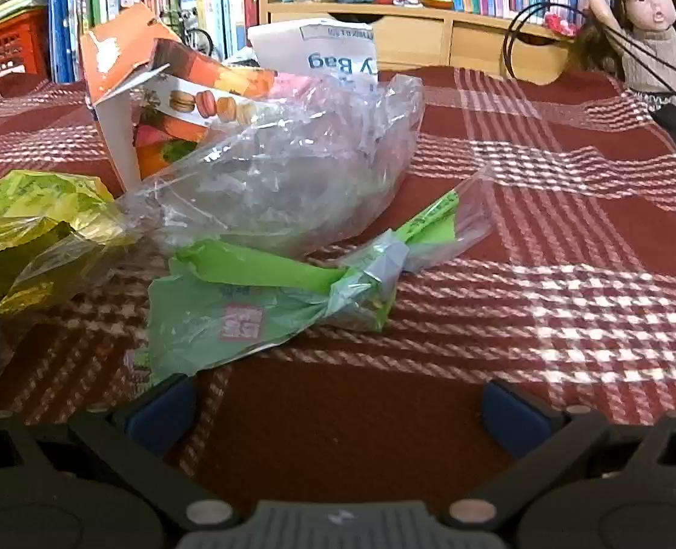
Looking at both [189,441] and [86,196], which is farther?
[86,196]

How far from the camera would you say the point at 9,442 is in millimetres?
66

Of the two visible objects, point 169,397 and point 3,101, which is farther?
point 3,101

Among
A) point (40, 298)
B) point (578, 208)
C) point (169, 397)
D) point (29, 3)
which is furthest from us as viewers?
point (29, 3)

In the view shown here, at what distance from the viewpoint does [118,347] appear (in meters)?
0.165

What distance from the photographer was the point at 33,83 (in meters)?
0.535

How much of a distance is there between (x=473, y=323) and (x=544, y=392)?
42 millimetres

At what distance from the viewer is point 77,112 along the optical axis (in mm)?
407

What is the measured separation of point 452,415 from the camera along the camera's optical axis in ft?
0.476

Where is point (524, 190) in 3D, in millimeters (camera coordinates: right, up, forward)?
(121, 54, 272)

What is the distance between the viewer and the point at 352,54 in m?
0.191

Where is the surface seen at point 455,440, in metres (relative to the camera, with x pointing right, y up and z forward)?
(0.038, -0.054, 0.137)

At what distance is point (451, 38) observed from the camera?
52.7 centimetres

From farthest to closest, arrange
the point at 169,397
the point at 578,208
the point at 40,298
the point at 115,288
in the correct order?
the point at 578,208
the point at 115,288
the point at 40,298
the point at 169,397

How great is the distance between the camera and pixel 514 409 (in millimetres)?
112

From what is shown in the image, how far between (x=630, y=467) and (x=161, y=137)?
0.217 metres

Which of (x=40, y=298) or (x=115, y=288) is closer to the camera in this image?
(x=40, y=298)

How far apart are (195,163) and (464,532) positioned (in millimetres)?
131

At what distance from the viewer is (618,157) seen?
322 mm

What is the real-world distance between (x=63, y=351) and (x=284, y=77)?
15.7cm

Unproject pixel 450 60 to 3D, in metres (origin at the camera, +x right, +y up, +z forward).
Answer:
(0.150, 0.287, 0.546)

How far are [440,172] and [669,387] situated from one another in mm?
195

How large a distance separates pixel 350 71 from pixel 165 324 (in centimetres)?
13.8
